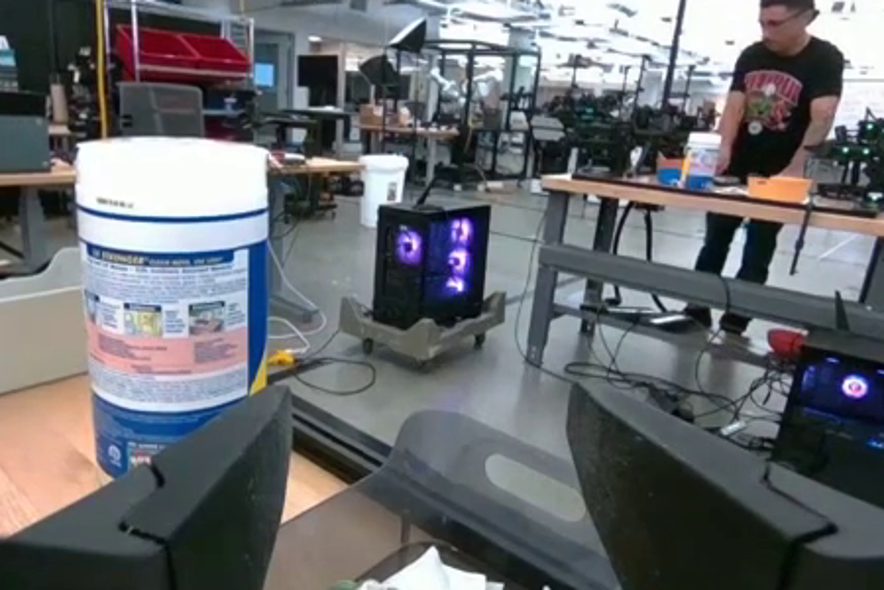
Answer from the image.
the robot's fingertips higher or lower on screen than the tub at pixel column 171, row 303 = lower
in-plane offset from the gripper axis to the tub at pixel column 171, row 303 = left 4.7 inches, then down 2.8 inches
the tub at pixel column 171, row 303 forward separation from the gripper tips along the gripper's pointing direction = 9.2 inches
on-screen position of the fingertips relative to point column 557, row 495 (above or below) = above
